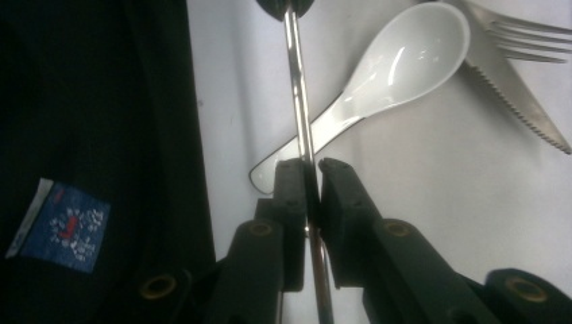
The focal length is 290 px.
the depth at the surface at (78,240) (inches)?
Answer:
7.6 in.
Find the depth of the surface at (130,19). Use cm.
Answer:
17.2 cm.
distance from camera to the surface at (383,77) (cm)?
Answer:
15.6 cm.
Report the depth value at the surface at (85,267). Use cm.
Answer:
19.6 cm.
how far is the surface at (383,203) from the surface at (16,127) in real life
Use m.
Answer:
0.227 m.
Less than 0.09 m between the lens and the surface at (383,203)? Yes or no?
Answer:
No.
